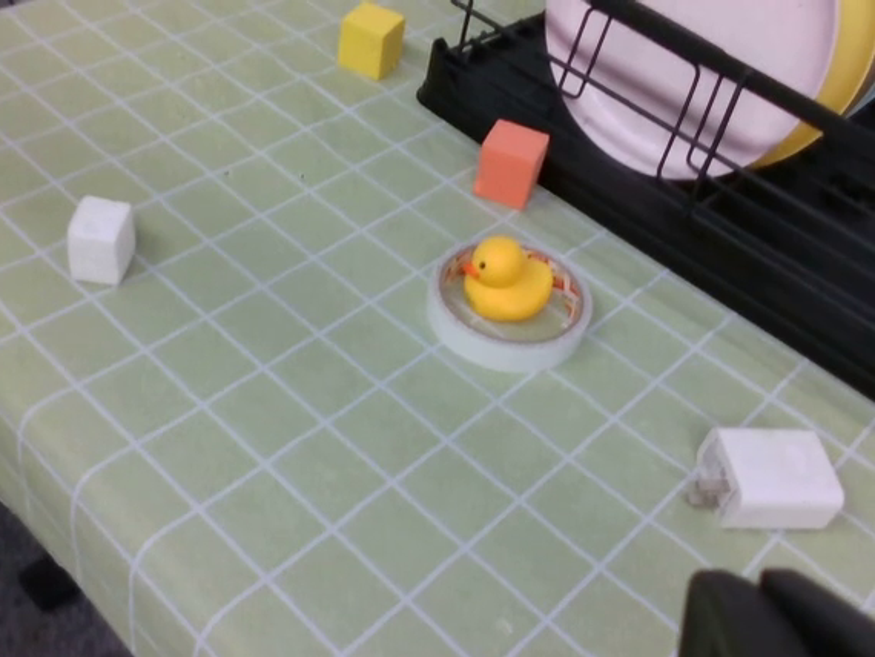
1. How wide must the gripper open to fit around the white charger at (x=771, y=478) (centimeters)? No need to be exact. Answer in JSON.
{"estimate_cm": 5}
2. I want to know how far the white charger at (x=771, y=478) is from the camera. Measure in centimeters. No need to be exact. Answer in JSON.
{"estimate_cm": 44}
